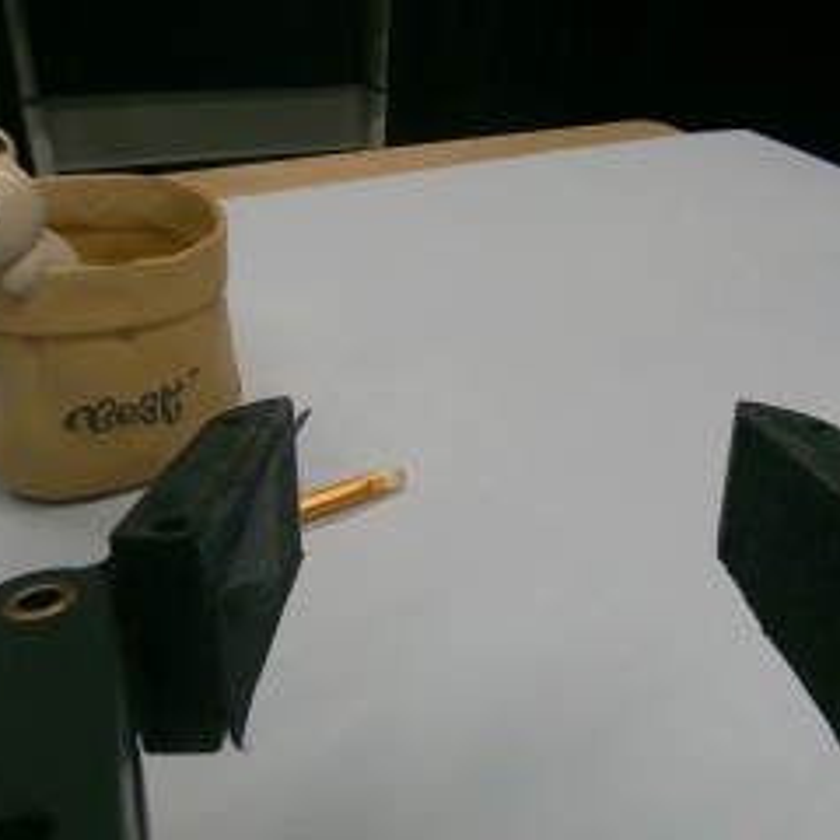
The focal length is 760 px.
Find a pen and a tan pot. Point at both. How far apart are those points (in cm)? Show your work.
Pen: pixel (362, 488), depth ~ 24.4 cm
Tan pot: pixel (99, 376), depth ~ 20.9 cm
Gap across the image ~ 7.7 cm
Depth gap = 24.4 - 20.9 = 3.5 cm
Total distance = sqrt(gap across the image**2 + depth gap**2) = sqrt(7.7**2 + 3.5**2) = 8.5 cm
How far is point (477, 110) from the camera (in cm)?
210.2
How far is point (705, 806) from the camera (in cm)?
17.5
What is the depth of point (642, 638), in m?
0.21
